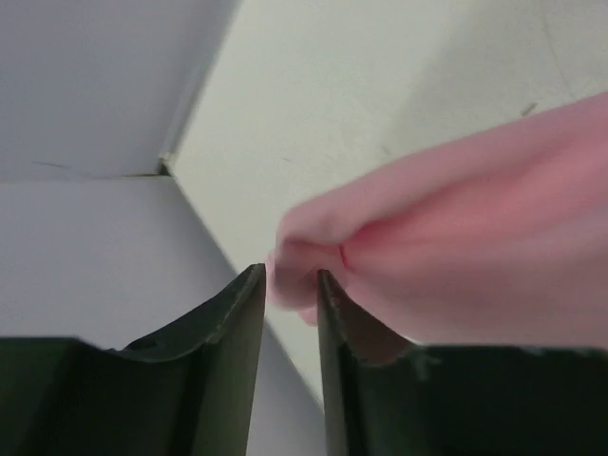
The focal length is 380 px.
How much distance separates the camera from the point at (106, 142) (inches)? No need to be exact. 22 in.
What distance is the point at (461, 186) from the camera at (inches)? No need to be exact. 9 in.
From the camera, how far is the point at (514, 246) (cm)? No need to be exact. 24 cm.
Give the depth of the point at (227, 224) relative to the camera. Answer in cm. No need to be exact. 56 cm.
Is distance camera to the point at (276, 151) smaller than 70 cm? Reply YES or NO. YES.
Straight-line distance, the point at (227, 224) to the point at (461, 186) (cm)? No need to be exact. 38 cm.
